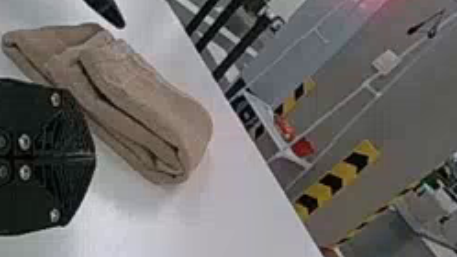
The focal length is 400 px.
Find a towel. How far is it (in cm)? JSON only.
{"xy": [149, 122], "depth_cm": 38.6}
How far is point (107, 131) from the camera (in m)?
0.384
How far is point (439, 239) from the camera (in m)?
7.197
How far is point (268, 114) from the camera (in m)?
2.402
